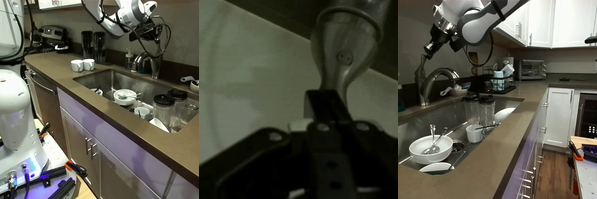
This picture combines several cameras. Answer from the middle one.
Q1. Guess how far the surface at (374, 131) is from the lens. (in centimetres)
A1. 13.0 cm

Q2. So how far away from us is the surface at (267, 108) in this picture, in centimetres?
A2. 34.3 cm

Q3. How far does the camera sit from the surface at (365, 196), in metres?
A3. 0.098 m

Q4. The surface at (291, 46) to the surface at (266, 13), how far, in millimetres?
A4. 44 mm

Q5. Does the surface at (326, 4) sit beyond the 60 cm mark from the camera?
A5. no

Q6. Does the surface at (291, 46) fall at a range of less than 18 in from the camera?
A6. yes

